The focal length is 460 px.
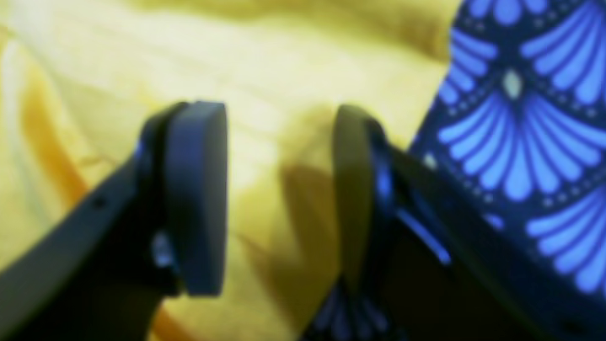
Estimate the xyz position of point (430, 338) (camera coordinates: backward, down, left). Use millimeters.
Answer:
(-82, 29, -22)

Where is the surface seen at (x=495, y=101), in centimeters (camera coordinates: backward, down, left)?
(-10.5, -1.5, -4.2)

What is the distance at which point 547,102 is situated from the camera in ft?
0.331

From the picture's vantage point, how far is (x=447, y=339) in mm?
76

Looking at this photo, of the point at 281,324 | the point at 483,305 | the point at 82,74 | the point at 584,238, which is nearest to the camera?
the point at 483,305

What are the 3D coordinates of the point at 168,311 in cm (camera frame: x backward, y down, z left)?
(-13.0, 4.0, 3.8)

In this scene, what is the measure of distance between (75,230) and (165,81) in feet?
0.236

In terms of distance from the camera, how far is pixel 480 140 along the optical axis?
106mm

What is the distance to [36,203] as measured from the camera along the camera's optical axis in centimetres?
15.2

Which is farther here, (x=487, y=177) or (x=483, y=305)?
(x=487, y=177)

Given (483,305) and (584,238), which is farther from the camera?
(584,238)

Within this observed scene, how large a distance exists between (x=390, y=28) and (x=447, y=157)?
3.4 centimetres

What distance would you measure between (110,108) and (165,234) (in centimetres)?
7.1

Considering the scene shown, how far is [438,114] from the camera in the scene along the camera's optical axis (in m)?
0.109

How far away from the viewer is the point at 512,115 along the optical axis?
0.103 m

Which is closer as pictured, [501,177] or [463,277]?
[463,277]

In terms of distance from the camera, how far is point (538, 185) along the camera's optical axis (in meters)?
0.101

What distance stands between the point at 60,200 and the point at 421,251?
121 mm

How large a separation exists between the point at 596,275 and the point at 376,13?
7.5cm

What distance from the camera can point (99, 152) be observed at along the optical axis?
144 mm

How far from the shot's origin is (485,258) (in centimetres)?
7.0

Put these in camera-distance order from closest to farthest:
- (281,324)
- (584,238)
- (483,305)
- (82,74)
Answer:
(483,305)
(584,238)
(281,324)
(82,74)

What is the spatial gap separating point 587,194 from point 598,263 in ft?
0.046
